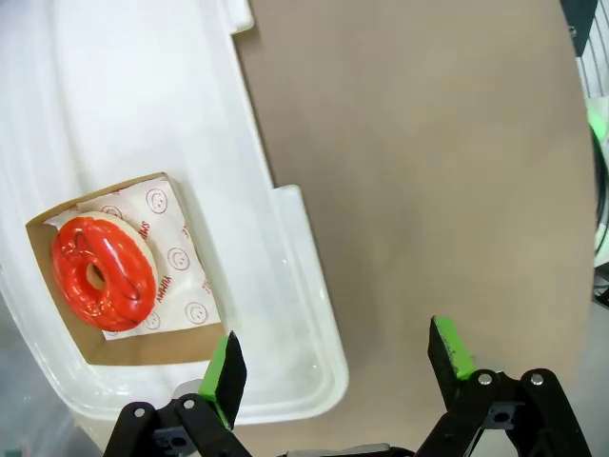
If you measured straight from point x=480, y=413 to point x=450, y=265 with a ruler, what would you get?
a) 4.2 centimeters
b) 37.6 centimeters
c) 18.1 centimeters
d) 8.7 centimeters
c) 18.1 centimeters
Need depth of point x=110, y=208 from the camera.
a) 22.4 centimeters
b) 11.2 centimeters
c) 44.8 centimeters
a) 22.4 centimeters
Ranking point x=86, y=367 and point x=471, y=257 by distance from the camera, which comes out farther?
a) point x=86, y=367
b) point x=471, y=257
a) point x=86, y=367
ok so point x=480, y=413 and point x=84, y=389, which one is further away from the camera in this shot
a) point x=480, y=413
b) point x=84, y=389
b) point x=84, y=389
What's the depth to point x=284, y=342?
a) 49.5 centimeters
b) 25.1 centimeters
b) 25.1 centimeters
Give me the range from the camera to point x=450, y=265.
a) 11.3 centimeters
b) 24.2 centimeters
b) 24.2 centimeters
